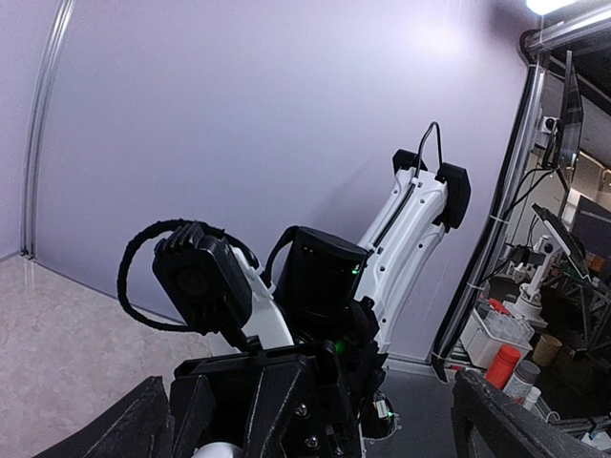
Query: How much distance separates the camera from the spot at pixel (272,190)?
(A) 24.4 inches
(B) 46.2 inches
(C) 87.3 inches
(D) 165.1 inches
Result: A
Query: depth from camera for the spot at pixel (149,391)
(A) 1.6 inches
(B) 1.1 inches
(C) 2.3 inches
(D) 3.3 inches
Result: D
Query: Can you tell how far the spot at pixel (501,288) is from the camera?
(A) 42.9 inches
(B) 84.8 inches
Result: A
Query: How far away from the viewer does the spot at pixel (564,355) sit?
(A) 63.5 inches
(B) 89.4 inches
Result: B
